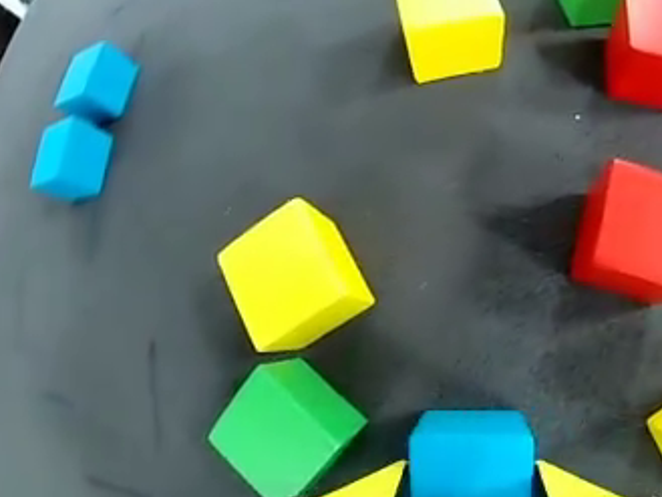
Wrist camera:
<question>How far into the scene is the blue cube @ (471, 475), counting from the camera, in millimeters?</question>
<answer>About 84 millimeters.</answer>
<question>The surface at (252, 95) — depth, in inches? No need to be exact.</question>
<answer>About 6 inches.</answer>
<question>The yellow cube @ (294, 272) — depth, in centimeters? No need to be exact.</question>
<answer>About 11 centimeters.</answer>
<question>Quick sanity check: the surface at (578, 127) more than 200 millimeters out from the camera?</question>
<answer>No.</answer>
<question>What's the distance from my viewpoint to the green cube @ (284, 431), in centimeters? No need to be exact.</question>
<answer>About 10 centimeters.</answer>
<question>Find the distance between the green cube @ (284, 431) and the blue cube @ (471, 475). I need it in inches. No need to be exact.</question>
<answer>About 2 inches.</answer>
